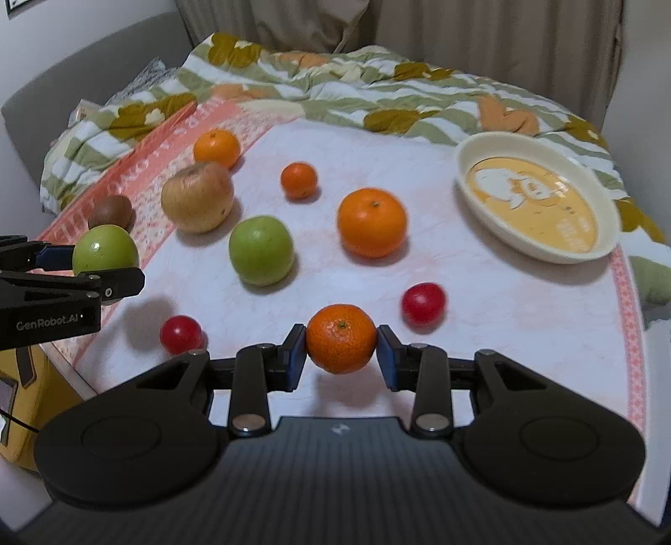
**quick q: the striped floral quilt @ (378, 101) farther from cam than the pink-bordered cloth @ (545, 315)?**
yes

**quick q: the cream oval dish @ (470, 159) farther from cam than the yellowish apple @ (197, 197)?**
yes

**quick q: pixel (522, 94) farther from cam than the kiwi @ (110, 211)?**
yes

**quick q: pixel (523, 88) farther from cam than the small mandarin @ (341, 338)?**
yes

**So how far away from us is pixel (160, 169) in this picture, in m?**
0.378 meters

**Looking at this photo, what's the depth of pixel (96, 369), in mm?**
197 millimeters

